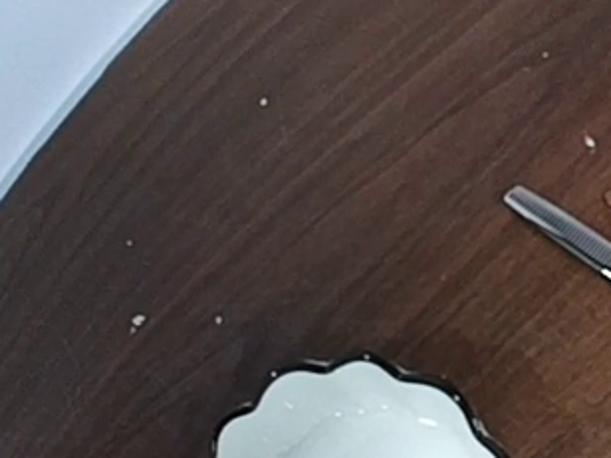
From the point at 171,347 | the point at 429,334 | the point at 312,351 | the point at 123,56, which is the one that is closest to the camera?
the point at 429,334

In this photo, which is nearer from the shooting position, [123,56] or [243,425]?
[243,425]

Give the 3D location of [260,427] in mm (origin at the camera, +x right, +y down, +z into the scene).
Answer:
(-20, 83, 275)

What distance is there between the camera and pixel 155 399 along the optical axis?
13.50 inches

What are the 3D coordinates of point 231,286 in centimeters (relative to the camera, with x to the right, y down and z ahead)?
(-3.8, 2.9, 34.3)

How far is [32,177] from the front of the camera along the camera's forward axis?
0.454 metres

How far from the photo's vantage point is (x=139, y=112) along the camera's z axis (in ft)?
1.381

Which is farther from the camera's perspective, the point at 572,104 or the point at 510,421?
the point at 572,104

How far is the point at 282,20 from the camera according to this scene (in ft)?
1.285

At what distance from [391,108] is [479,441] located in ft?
0.585

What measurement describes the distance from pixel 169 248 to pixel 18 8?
19.8cm

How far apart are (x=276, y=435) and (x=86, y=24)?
315 millimetres

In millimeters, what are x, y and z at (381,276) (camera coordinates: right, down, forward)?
(35, 22, 306)

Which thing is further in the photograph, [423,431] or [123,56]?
[123,56]

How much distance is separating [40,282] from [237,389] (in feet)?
0.571

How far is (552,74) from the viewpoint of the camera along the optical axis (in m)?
0.301

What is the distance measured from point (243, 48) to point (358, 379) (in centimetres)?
22.7

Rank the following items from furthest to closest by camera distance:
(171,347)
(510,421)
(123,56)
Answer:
(123,56) > (171,347) > (510,421)

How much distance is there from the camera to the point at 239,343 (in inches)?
12.98

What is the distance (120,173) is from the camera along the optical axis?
41.1 cm

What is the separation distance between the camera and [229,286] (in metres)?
0.344

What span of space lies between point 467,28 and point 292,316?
0.171m

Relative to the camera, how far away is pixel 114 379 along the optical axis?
36.1 cm
